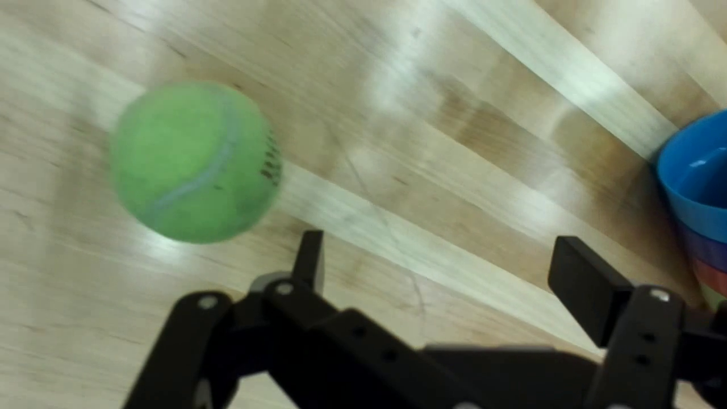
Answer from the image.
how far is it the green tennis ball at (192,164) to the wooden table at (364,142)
The distance is about 9.6 centimetres.
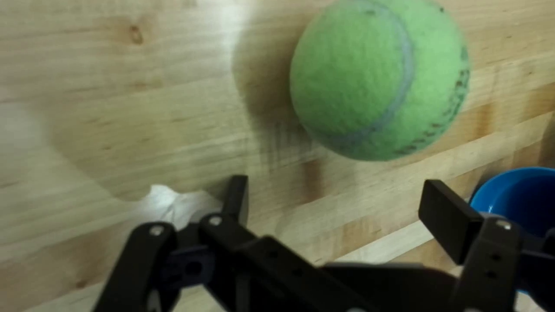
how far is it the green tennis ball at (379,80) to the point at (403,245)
The distance is about 17.9 centimetres.
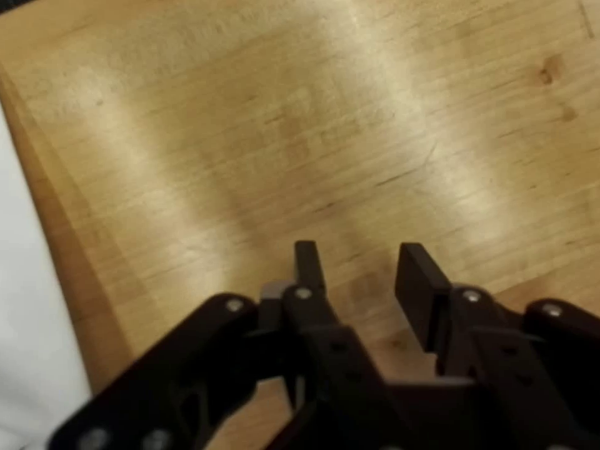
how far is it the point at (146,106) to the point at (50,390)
The distance is about 11.4 centimetres.
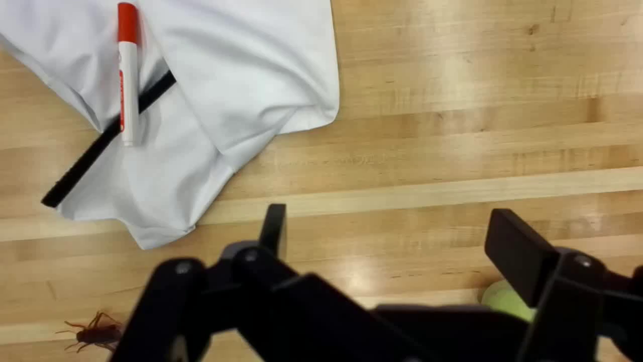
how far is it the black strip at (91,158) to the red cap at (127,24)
The distance is about 13.2 centimetres.
